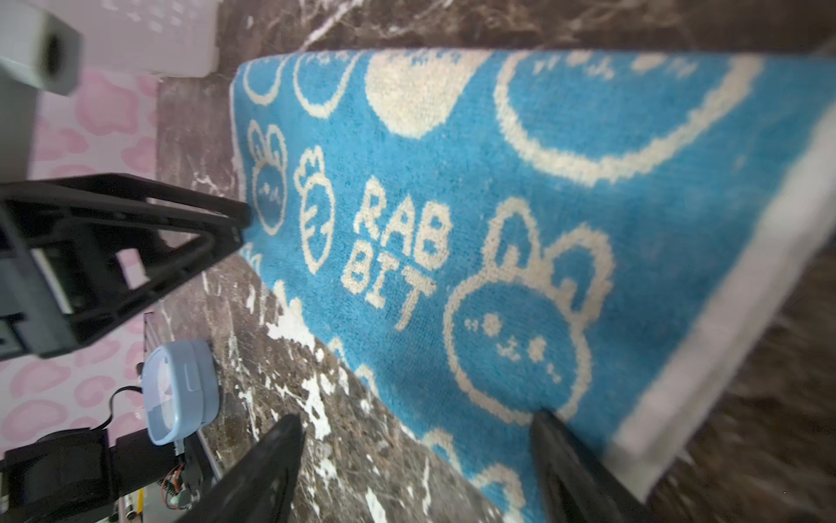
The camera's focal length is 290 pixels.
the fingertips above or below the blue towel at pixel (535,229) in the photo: below
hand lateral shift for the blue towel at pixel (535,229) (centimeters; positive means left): -3.8
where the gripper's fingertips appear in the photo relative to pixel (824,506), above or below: above
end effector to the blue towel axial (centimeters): 2.2
